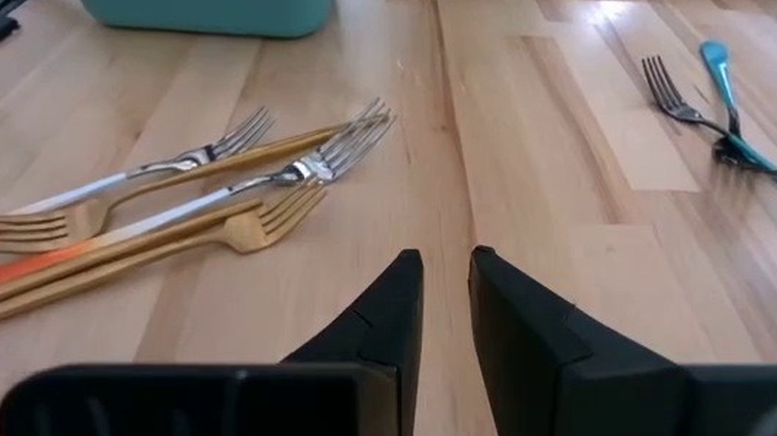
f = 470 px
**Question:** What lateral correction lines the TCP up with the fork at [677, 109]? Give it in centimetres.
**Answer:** Probably 17.5 cm right.

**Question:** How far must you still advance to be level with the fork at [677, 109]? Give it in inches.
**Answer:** Roughly 8.8 in.

